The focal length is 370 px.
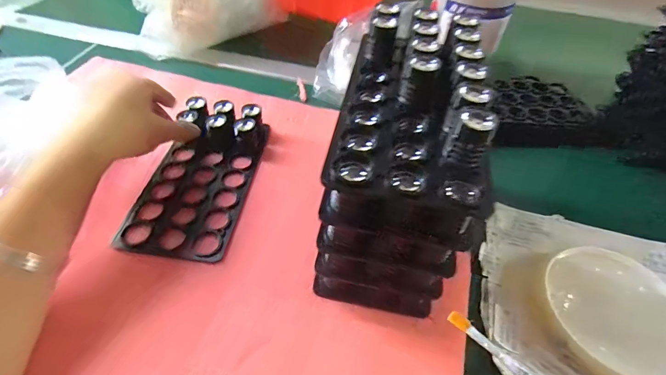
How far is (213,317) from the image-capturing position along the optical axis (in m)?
0.289

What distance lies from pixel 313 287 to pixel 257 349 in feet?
0.216

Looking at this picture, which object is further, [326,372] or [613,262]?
[613,262]

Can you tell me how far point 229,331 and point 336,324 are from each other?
84 millimetres

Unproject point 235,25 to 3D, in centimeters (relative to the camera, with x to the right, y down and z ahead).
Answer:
(-14.7, -24.5, 55.7)

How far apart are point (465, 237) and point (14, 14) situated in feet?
2.410

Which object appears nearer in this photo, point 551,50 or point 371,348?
point 371,348

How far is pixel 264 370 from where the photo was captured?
264 mm

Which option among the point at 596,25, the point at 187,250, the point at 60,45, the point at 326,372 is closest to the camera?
the point at 326,372

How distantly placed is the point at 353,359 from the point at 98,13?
3.196ft

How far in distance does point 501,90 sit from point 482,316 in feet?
1.076

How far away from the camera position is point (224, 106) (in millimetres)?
410

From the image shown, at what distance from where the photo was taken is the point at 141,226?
0.333 metres

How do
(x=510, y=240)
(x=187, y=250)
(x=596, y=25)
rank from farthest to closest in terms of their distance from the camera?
1. (x=596, y=25)
2. (x=510, y=240)
3. (x=187, y=250)

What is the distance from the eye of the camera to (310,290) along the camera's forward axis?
0.312 meters

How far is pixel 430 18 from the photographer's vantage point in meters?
0.296

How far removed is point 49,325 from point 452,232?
29.7 cm

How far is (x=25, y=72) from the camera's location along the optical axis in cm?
35.5

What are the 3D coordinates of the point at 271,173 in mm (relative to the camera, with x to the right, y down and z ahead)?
(-66, -15, 396)

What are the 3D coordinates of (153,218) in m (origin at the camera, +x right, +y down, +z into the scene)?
(-0.167, 0.029, 0.341)

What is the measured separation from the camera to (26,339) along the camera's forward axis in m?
0.246

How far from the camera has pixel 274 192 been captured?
0.379 metres

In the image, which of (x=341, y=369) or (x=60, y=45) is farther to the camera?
(x=60, y=45)
